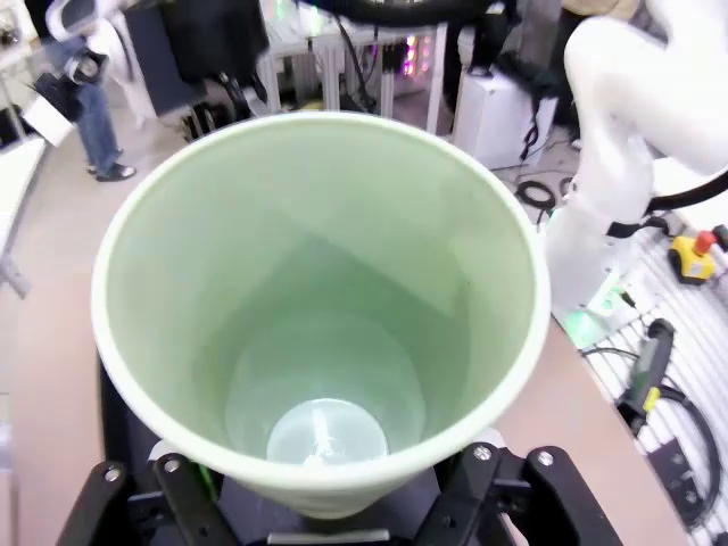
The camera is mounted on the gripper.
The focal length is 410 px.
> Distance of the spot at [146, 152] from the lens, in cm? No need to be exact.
230 cm.
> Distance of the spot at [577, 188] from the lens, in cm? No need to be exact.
49 cm.
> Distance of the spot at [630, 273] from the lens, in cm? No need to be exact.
57 cm.
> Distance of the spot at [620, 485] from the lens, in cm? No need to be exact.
29 cm.
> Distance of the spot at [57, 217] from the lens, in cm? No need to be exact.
193 cm.
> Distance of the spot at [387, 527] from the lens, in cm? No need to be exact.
28 cm.
